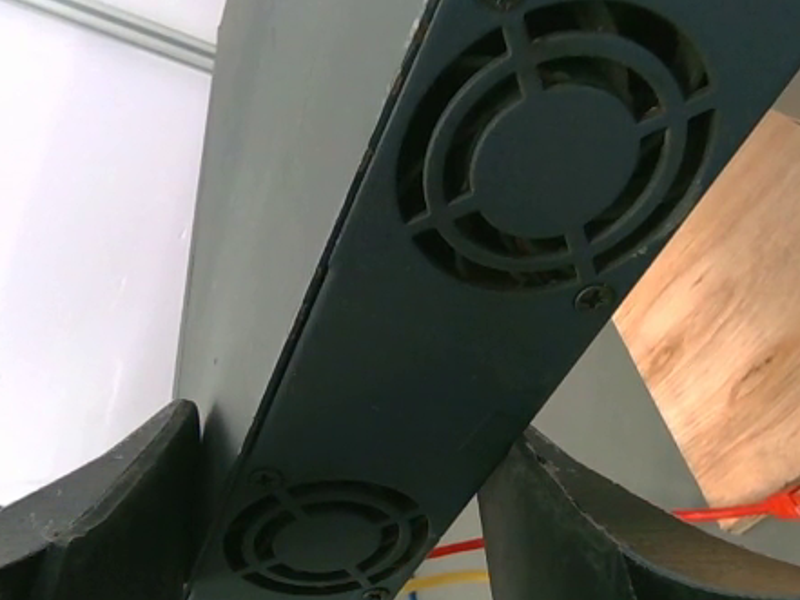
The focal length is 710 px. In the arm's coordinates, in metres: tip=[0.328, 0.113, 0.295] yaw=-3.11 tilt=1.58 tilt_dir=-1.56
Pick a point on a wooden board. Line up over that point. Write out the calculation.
Wooden board: at (782, 329)
Where the gripper would land: (343, 414)
Offset right in the image ~ -0.035 m (measured parallel to the ground, though from here the point appears right of the landing spot)
Offset up in the image ~ 0.151 m
Image right, in the arm's axes = (cos(yaw), sin(yaw)) = (cos(-3.11), sin(-3.11)) = (-1.000, -0.032)
Image up, in the arm's axes = (-sin(yaw), cos(yaw)) = (0.032, -1.000)
Move = offset right * image right + offset up * image up = -0.035 * (-1.000, -0.032) + 0.151 * (0.032, -1.000) = (0.040, -0.150) m
Goal = tip + move = (0.328, 0.113) + (0.040, -0.150) = (0.368, -0.037) m
Length of the move = sqrt(0.040**2 + (-0.150)**2) = 0.155 m
Lined up before moving (within 0.02 m)? 0.155 >= 0.02, so no
